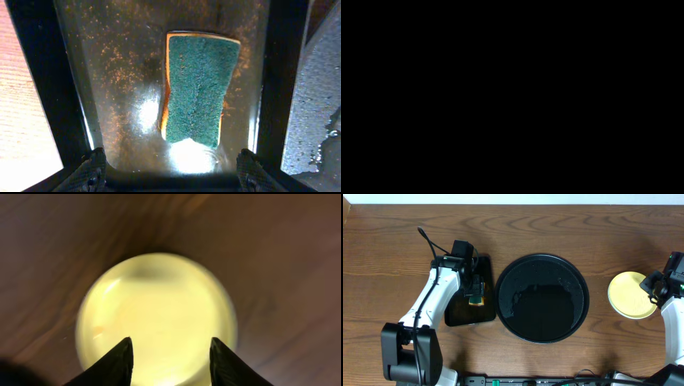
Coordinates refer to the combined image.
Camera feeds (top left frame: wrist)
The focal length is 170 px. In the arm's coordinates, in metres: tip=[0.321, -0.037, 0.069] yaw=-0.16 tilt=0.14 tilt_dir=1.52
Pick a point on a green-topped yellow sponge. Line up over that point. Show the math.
Green-topped yellow sponge: pixel (198, 88)
Going straight down, the gripper lands at: (172, 120)
Offset right in the image ~ 0.020 m
Offset up in the image ~ 0.028 m
Image right, in the arm's axes = (cos(yaw), sin(yaw)) = (cos(-0.16), sin(-0.16)) = (0.987, -0.159)
Image up, in the arm's axes = (-sin(yaw), cos(yaw)) = (0.159, 0.987)
Move = offset right * image right + offset up * image up = 0.020 * (0.987, -0.159) + 0.028 * (0.159, 0.987) = (0.024, 0.024) m
Goal = tip + move = (0.321, -0.037) + (0.024, 0.024) = (0.345, -0.013) m
Length of the move = sqrt(0.024**2 + 0.024**2) = 0.034 m
Lined up already (within 0.02 m)? 0.034 >= 0.02, so no
